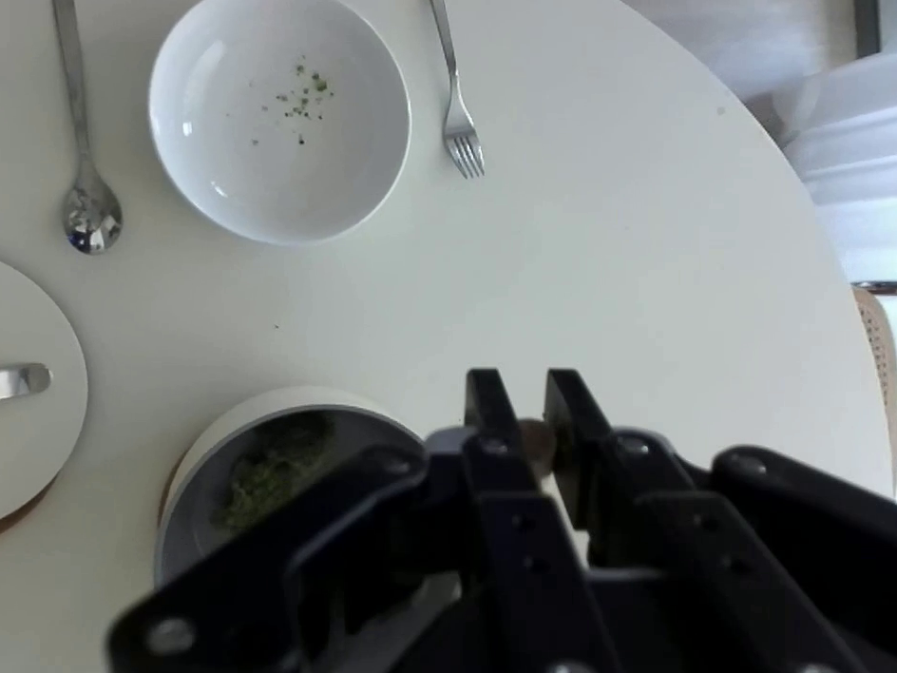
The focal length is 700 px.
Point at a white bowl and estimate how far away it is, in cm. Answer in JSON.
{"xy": [286, 175], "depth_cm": 52.9}
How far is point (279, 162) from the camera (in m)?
0.527
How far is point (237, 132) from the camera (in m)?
0.516
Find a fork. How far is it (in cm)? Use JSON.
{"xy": [463, 144], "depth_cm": 56.4}
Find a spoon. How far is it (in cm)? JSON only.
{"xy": [91, 203], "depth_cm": 48.6}
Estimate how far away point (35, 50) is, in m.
0.484
